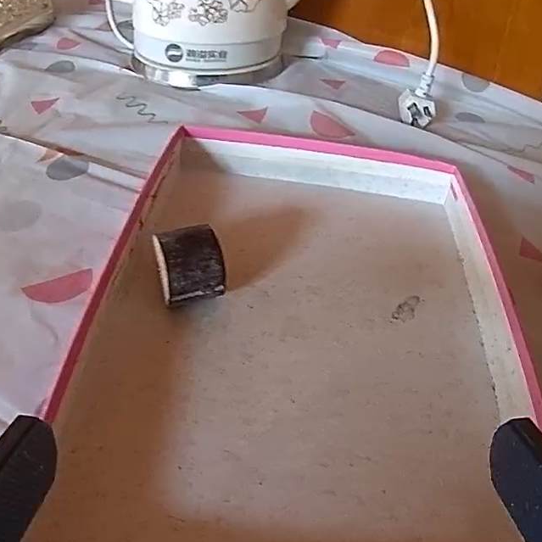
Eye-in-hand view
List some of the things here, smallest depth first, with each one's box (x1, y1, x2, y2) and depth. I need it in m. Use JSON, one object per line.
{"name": "dark cylindrical vegetable piece", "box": [153, 224, 226, 307], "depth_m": 0.229}
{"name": "white power plug", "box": [398, 90, 436, 128], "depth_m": 0.434}

